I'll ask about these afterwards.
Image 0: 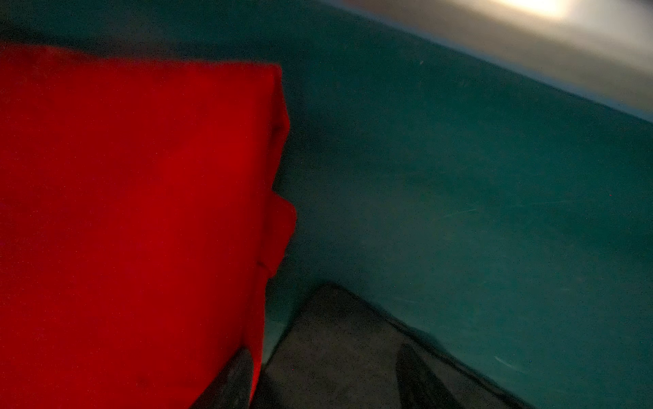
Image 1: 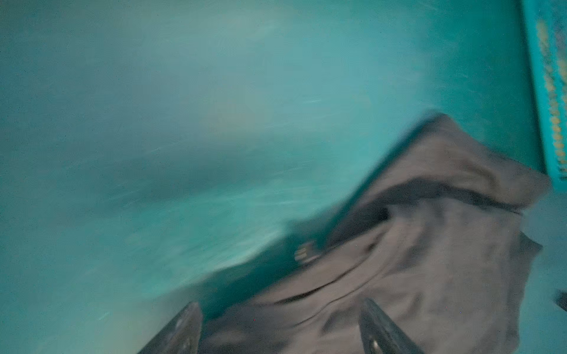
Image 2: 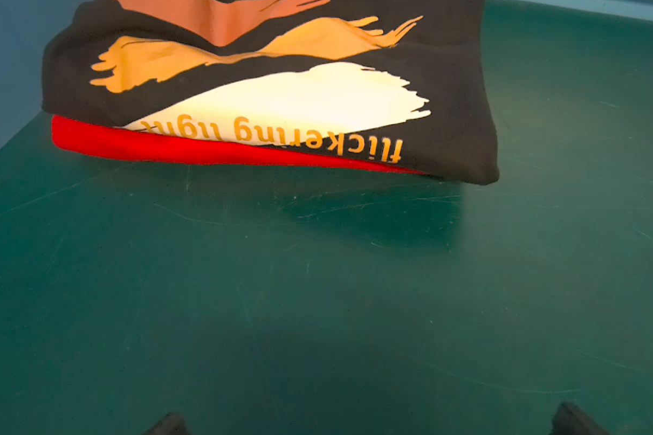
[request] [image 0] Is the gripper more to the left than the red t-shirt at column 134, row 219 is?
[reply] No
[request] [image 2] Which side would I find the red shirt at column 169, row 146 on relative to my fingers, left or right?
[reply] I'd say left.
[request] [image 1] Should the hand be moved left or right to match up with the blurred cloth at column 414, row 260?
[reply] The answer is right.
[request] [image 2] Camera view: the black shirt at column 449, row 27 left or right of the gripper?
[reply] Right, that's it.
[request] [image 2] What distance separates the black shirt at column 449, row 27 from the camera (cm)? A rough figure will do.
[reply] The black shirt at column 449, row 27 sits about 22 centimeters away.
